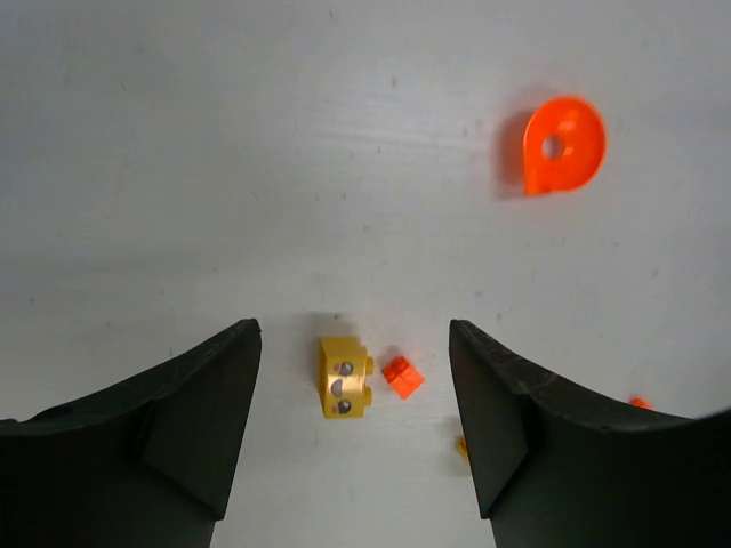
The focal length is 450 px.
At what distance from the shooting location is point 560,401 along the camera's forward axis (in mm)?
79

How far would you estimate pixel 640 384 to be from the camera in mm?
285

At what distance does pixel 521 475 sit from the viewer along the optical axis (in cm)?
7.9

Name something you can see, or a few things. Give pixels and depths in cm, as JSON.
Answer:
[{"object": "tiny orange block", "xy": [401, 377], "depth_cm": 23.5}]

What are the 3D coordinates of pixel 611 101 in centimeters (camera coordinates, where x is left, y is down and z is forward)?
(-13.6, -10.0, 24.7)

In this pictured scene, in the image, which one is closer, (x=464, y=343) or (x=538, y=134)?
(x=464, y=343)

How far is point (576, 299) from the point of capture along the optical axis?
264 mm

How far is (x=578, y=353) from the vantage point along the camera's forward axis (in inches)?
10.68

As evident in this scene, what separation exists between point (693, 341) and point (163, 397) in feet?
1.060

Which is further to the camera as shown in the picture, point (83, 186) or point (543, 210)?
point (543, 210)

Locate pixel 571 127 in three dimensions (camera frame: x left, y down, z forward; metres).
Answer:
(-0.104, -0.079, 0.228)

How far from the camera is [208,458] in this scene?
104 millimetres

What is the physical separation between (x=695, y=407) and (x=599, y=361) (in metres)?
0.087

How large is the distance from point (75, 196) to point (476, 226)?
19.7 centimetres

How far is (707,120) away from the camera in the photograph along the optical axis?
10.29 inches

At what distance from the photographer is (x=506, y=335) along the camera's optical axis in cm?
25.9

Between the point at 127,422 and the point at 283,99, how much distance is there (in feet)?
0.590

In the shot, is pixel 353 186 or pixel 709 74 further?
pixel 709 74
